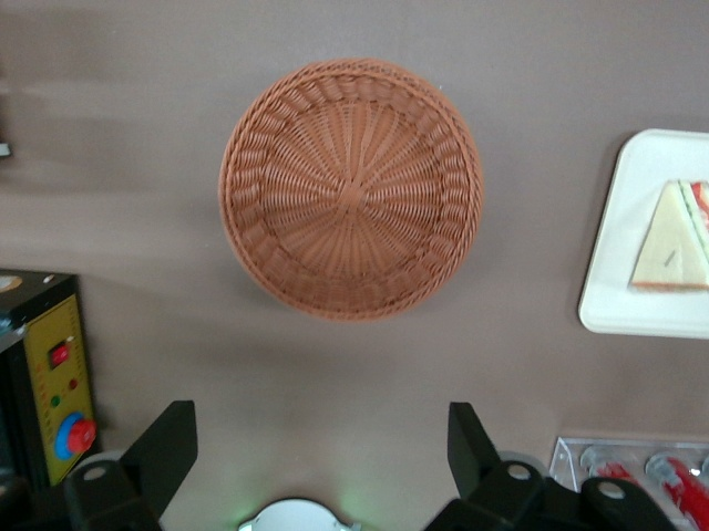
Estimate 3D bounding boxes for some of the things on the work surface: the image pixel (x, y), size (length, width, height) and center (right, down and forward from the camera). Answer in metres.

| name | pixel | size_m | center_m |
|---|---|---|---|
| brown wicker basket | [350, 188] | [0.283, 0.280, 0.061] | [-0.004, -0.080, 0.505] |

